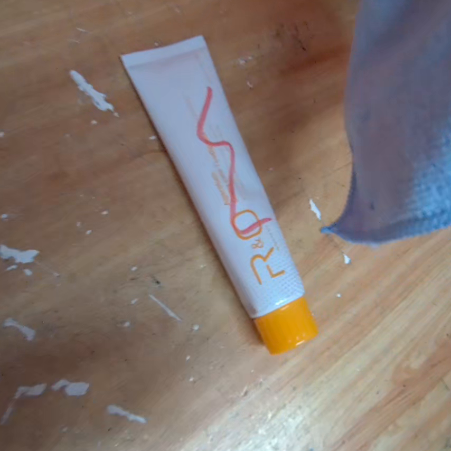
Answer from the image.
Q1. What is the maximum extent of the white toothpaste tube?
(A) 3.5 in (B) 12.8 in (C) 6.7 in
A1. C

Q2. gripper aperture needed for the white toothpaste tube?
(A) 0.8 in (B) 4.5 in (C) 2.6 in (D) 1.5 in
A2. D

